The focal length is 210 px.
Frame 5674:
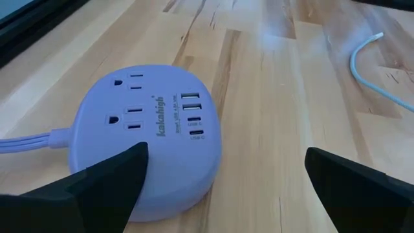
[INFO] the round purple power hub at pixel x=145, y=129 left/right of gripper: Left
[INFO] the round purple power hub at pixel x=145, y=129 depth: 12.1 cm
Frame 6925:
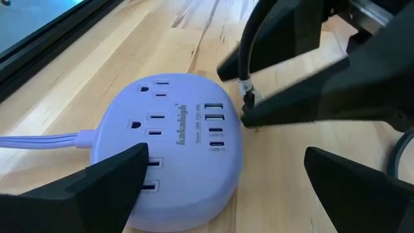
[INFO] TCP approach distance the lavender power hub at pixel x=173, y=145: 0.7 cm
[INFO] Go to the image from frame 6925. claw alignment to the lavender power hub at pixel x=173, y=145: 3.0 cm to the left, 0.2 cm up
